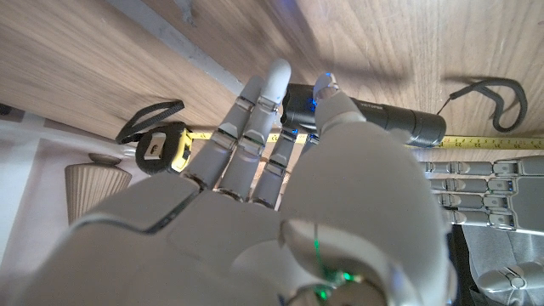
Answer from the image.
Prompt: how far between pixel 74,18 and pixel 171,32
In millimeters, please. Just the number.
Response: 59

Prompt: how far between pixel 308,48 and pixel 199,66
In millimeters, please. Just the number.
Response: 82

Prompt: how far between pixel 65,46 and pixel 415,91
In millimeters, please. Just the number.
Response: 265

